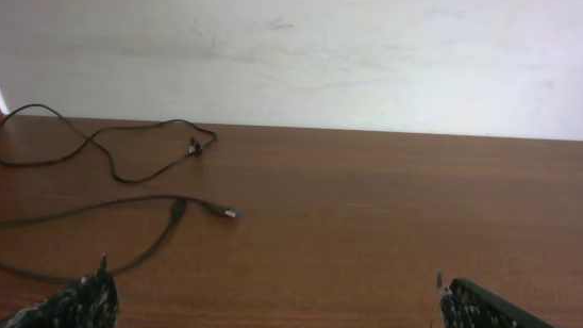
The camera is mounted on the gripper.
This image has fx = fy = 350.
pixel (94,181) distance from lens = 448 millimeters
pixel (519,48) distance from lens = 550 millimeters
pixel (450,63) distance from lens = 567 millimeters
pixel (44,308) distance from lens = 69 millimeters
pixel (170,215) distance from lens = 391 millimeters
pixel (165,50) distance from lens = 577 millimeters
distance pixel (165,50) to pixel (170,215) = 318 millimeters
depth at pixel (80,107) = 631 millimeters
